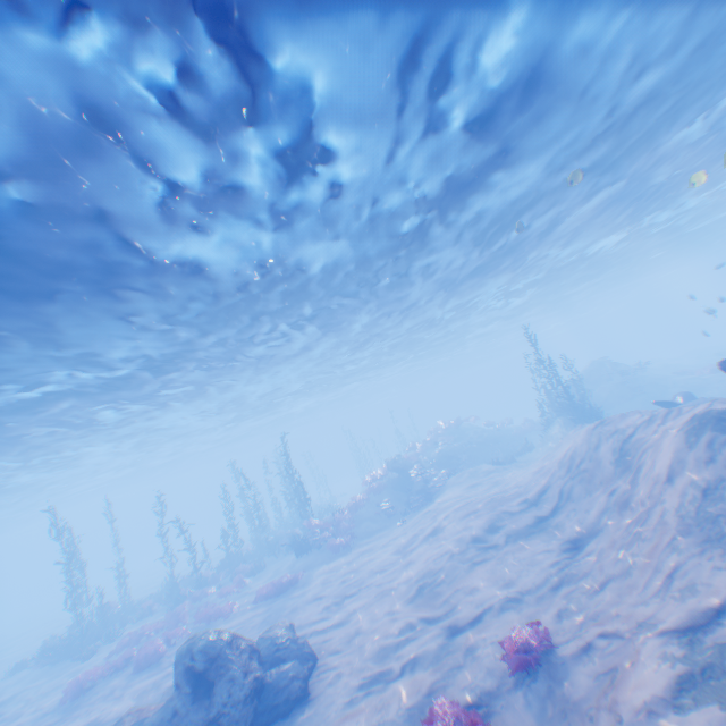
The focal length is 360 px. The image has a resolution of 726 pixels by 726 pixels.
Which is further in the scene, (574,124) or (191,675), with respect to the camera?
(574,124)

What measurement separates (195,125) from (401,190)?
6.61 metres

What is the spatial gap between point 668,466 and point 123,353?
19.4m

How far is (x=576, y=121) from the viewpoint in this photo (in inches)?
474

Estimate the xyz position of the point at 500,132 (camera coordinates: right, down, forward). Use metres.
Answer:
(4.23, -7.08, 11.13)

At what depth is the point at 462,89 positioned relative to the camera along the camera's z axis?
29.8 ft

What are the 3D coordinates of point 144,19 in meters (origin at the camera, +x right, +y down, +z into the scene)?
(-3.39, -5.32, 5.63)

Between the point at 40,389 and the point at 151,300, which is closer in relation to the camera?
the point at 151,300

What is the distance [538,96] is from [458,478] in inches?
771

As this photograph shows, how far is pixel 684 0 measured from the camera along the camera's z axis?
8.99 m

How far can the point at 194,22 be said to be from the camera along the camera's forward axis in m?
5.88

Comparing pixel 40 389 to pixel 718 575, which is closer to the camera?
pixel 718 575

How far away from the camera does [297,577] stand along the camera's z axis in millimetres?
19562

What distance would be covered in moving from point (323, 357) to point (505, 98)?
2152cm

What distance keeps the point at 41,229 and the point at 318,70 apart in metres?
7.28

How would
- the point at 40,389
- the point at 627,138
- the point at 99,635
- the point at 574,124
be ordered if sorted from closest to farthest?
the point at 574,124 < the point at 627,138 < the point at 40,389 < the point at 99,635

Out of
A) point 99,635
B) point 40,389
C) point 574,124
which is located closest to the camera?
point 574,124

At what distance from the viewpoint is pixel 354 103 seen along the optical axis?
329 inches

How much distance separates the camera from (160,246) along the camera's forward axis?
34.3 ft

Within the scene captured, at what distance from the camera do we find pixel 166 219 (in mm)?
9578

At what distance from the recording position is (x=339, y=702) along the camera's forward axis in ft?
28.1

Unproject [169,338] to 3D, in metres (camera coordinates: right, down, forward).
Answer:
(-8.58, -1.08, 16.11)

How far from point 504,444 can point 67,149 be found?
33.4 m
